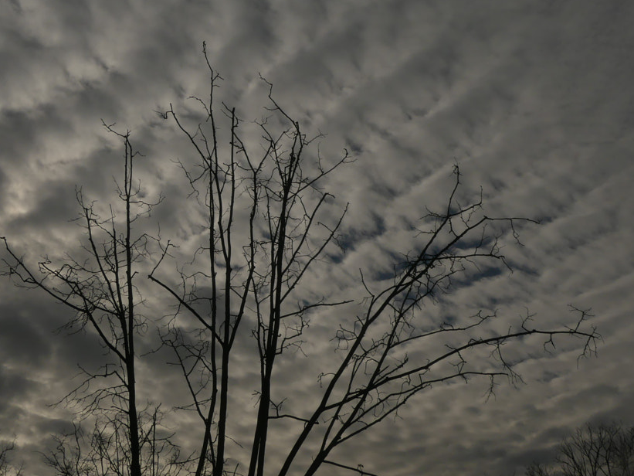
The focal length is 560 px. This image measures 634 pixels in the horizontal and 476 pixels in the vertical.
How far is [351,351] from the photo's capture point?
2020 millimetres

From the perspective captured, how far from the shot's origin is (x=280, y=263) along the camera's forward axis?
7.32ft

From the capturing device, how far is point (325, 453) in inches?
75.3

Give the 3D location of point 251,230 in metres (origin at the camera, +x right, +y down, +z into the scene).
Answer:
(-0.29, -0.03, 2.47)

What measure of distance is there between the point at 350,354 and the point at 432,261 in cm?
49

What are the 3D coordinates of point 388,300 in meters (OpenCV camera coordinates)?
(0.28, 0.24, 2.21)

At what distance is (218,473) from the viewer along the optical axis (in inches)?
75.8

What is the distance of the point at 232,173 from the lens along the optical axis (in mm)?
2544

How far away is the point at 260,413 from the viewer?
1923 mm

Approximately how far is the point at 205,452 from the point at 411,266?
1.07 m

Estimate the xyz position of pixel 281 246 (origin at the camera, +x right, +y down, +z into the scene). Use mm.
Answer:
(-143, 34, 2258)

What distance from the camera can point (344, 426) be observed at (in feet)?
6.44

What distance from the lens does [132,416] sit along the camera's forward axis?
2005 mm

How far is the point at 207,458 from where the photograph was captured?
7.61 ft
